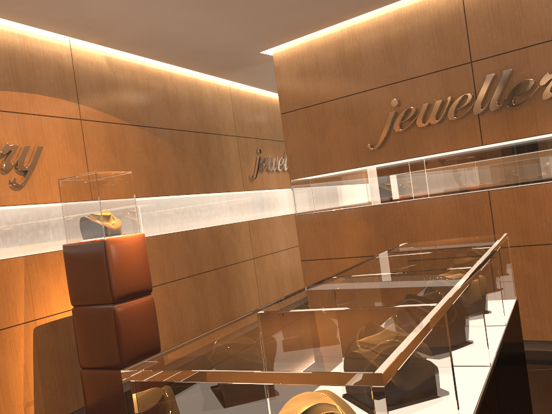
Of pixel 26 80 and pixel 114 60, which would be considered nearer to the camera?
pixel 26 80

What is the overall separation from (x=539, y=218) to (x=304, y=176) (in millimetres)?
2428

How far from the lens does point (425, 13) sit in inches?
208

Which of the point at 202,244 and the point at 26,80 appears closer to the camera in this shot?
the point at 26,80

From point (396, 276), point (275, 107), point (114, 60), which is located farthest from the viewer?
point (275, 107)

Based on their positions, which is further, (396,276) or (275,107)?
(275,107)

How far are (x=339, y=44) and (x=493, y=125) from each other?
1.80 meters

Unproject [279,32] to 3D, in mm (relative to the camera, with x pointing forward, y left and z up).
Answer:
(5735, -32, 1763)

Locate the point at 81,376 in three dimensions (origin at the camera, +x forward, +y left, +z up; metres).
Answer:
(4.31, 1.50, -1.31)

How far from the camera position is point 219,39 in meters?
5.71

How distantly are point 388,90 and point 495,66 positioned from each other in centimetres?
102

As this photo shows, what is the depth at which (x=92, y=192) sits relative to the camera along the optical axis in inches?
165

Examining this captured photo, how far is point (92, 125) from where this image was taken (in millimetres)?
5262

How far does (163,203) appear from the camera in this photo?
6.07m

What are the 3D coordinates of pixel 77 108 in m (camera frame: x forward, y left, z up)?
(5.13, 1.80, 0.89)

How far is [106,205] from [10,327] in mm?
1186

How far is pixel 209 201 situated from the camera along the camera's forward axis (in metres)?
6.85

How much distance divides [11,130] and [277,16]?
2538 mm

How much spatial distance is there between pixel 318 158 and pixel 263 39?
137cm

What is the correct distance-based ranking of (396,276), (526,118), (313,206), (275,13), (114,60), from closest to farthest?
(396,276), (526,118), (275,13), (114,60), (313,206)

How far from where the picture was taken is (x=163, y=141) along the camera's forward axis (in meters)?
6.19

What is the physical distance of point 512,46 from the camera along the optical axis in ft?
15.9

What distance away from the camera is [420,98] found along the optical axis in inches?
212
